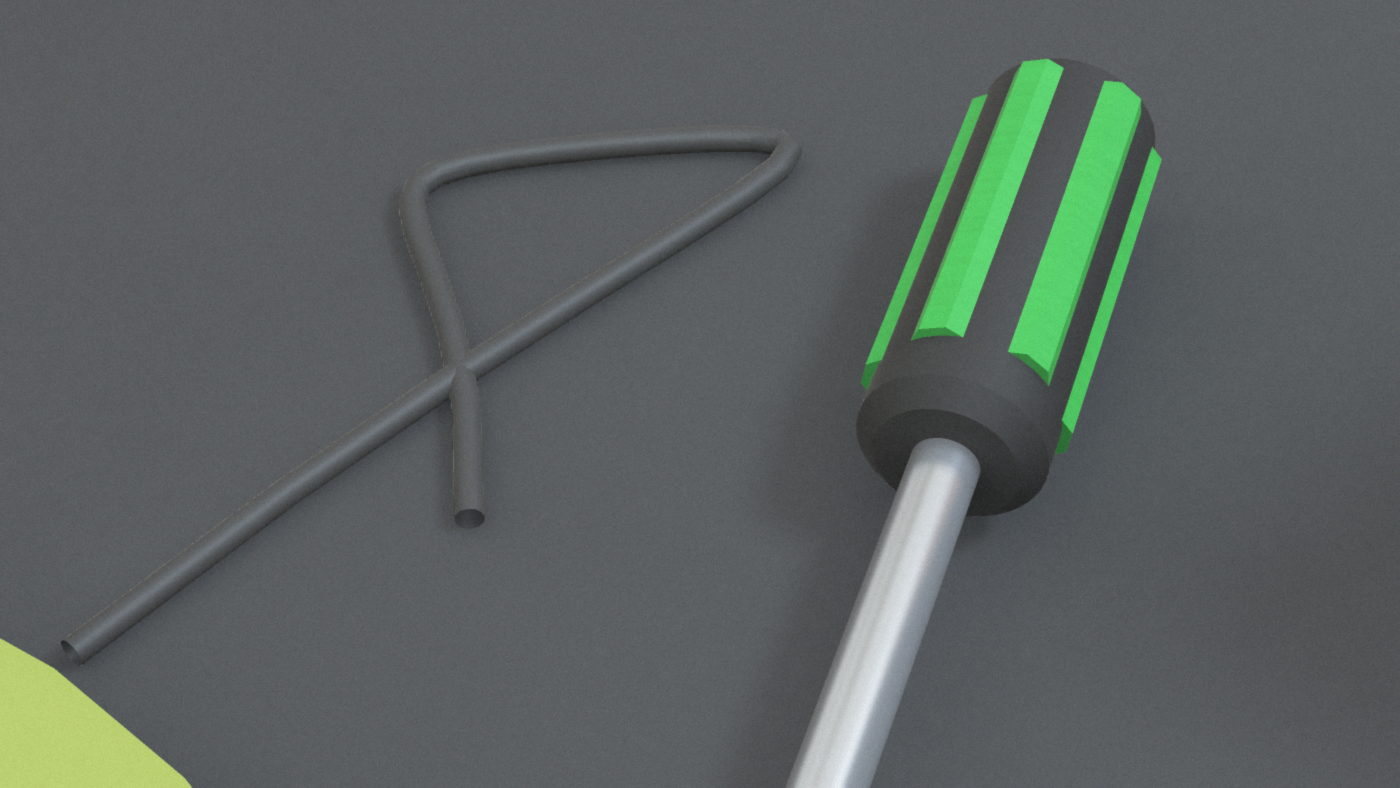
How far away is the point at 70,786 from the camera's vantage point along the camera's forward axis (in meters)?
0.316

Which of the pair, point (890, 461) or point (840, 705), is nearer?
point (840, 705)

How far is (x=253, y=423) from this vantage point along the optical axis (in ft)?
1.229

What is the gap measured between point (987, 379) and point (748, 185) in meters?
0.068

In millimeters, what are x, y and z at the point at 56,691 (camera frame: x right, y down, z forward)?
(-73, 34, 324)

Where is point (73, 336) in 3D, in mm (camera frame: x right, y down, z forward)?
(-85, -8, 385)

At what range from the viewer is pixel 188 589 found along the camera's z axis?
35.5cm

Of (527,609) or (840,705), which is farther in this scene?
(527,609)

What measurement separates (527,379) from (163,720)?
0.231 ft

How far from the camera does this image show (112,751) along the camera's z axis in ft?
1.045

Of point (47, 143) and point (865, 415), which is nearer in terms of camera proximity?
point (865, 415)

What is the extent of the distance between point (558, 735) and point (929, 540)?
5.0 cm

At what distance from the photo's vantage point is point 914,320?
357mm

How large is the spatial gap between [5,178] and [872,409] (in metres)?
0.137

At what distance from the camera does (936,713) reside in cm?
34.2

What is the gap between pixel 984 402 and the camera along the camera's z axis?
345mm

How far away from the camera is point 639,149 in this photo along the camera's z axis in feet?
1.341
